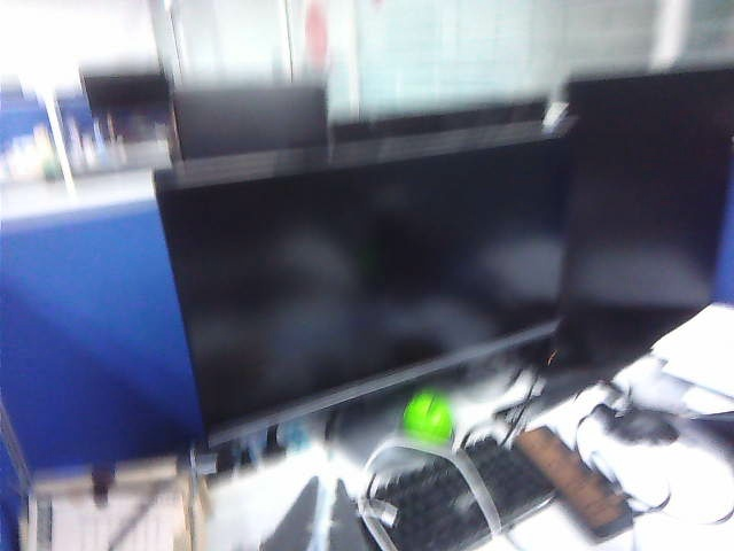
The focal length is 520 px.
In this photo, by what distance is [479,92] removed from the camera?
1680 millimetres

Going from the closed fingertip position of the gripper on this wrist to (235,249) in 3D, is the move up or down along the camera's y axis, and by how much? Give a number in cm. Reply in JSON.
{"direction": "up", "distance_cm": 7.0}

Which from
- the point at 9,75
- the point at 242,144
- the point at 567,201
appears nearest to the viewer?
the point at 567,201

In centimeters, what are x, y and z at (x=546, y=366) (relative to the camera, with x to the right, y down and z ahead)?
(32.8, 17.4, 100.9)

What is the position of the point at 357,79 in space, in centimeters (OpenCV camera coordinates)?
(-8.9, -90.1, 238.6)

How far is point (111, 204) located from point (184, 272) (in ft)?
0.553

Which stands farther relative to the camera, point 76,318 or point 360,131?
point 360,131

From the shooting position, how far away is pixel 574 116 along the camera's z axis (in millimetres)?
798

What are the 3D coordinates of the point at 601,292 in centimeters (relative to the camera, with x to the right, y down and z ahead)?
(40.5, 2.7, 94.2)

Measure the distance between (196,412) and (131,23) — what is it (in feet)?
12.643

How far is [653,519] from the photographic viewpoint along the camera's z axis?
2.336ft

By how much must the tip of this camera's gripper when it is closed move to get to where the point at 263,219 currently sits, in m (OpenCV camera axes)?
(-0.126, -0.106, 0.525)

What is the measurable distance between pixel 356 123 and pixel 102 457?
0.688 meters

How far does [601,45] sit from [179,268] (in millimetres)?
1140

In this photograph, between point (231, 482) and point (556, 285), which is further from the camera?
point (556, 285)

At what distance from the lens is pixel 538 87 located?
4.771 feet

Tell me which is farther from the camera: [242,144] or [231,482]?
[242,144]

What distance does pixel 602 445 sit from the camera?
841 mm

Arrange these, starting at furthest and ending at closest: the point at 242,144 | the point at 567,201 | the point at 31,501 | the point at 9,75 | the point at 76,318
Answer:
the point at 9,75 > the point at 242,144 > the point at 567,201 > the point at 76,318 > the point at 31,501

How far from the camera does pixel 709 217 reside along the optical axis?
3.044 ft

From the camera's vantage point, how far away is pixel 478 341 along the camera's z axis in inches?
33.89

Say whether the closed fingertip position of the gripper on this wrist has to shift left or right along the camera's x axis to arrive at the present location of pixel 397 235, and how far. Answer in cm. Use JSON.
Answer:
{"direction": "right", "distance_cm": 3.8}

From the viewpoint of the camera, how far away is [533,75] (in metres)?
1.462

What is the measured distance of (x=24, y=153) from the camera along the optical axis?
2953 mm

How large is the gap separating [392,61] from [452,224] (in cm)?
155.2

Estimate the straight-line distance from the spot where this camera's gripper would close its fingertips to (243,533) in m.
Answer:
0.717

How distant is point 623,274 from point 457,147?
0.437 meters
